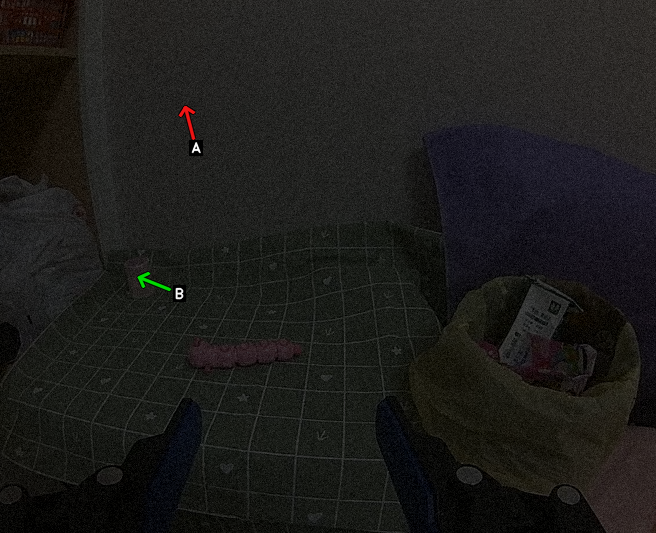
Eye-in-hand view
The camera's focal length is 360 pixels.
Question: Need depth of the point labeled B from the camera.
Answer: 23.4in

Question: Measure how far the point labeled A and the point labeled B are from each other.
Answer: 12.7in

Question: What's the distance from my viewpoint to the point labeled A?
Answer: 22.3in

